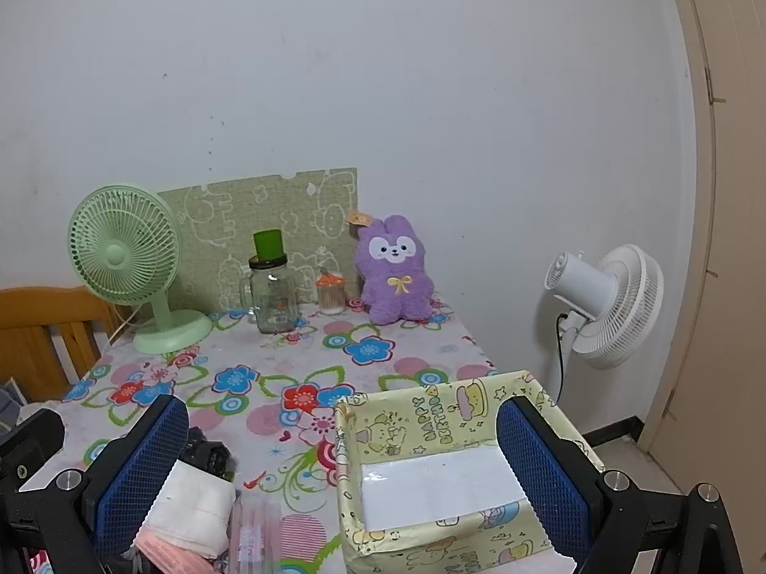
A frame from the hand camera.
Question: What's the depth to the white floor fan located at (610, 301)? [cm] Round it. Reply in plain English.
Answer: Along the camera's viewing axis, the white floor fan located at (610, 301) is 66 centimetres out.

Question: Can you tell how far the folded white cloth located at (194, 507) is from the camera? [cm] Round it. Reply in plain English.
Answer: Looking through the camera, the folded white cloth located at (194, 507) is about 28 centimetres away.

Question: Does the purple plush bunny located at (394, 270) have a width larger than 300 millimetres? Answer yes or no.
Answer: no

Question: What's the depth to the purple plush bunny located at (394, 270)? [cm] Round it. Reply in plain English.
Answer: The purple plush bunny located at (394, 270) has a depth from the camera of 70 centimetres.

